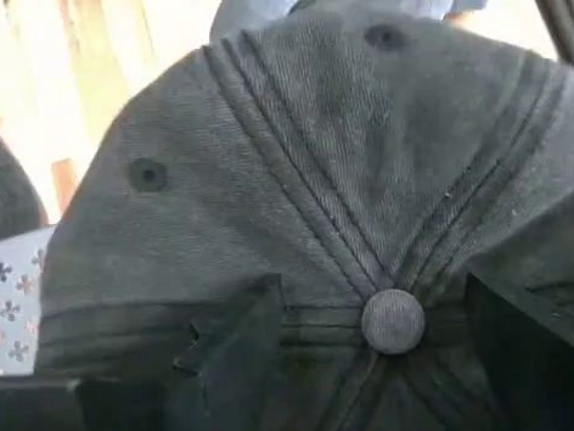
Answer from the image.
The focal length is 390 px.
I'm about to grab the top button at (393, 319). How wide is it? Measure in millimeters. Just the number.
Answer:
17
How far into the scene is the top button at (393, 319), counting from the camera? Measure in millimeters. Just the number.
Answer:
102
